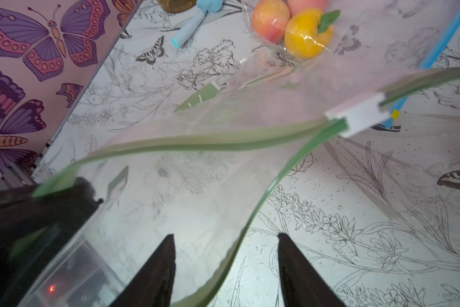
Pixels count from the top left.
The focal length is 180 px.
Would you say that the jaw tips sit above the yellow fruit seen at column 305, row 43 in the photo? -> No
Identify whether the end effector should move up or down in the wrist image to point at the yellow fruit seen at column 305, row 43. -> Up
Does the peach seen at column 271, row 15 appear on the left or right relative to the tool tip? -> Right
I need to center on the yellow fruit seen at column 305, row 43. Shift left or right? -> Right
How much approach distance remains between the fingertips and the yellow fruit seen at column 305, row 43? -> 26.8cm
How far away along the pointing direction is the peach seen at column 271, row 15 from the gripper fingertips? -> 30.5cm
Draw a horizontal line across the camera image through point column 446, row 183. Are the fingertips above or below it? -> Below
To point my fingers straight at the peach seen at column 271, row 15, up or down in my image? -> Up
